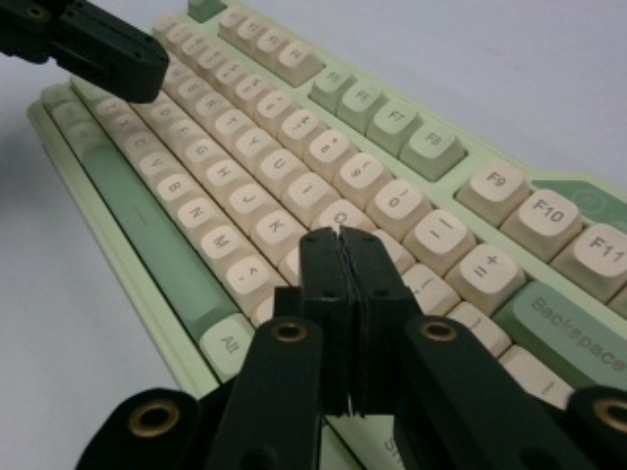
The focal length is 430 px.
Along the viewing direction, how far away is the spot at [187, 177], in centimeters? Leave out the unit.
17.9
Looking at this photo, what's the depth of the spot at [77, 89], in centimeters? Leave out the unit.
23.1
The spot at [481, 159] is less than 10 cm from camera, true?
No
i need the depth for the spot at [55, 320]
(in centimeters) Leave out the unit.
18.0
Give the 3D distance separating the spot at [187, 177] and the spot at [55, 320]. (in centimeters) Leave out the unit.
8.5
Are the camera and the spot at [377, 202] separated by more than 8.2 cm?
Yes
